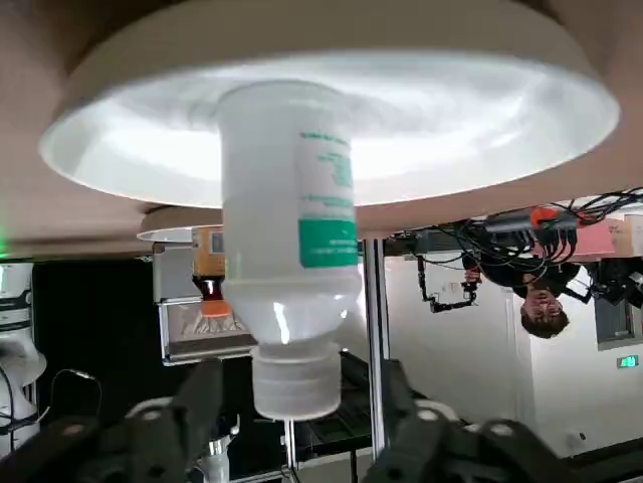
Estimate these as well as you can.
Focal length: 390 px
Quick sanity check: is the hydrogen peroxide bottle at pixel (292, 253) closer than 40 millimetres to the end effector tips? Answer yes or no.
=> No
